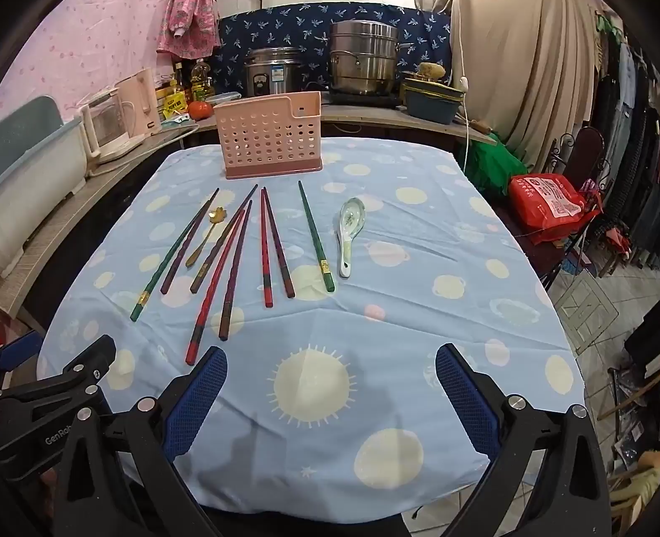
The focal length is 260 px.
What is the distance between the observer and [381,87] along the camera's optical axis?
32.24 inches

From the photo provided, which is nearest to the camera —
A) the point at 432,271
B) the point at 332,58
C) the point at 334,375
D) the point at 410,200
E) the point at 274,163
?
the point at 334,375

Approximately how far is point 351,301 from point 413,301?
0.204 feet

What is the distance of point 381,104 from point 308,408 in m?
1.021

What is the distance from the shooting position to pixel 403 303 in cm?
24.5

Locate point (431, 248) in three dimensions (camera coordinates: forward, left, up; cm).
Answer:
(30.3, -12.5, 2.5)

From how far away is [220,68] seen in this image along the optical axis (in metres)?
0.995

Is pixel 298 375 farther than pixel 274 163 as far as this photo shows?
No

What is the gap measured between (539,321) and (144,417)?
343 millimetres

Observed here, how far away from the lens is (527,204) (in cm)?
76.2

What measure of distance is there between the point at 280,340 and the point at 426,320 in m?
0.136

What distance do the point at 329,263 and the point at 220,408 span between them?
18.4 centimetres

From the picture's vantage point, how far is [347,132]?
827mm

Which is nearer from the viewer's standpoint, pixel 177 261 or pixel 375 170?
pixel 177 261

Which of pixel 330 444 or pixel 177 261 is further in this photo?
pixel 177 261

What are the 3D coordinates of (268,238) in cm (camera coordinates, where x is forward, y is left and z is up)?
(31.8, 7.7, 3.8)

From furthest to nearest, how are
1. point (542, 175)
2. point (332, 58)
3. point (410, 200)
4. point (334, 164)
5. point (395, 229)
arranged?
point (542, 175) > point (332, 58) > point (334, 164) > point (410, 200) > point (395, 229)

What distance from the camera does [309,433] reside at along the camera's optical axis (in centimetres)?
16.1

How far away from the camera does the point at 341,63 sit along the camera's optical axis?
744mm

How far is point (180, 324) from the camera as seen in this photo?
0.225m

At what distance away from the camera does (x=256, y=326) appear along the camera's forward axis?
0.746 feet

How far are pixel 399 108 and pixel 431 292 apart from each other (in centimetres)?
93.1

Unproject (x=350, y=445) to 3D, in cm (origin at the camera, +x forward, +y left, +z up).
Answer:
(15.4, -1.4, -12.7)
